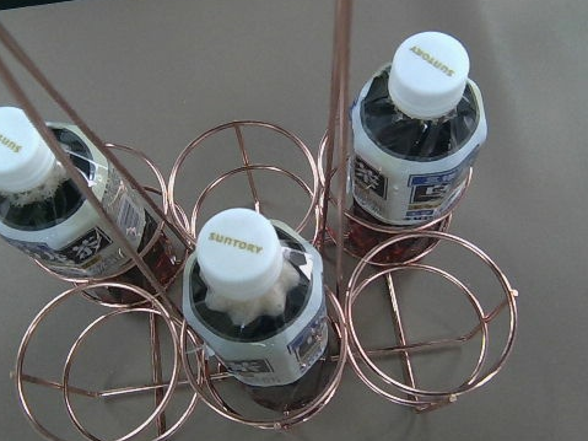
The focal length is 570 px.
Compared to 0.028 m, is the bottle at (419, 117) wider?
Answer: Yes.
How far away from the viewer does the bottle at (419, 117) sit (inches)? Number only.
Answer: 9.5
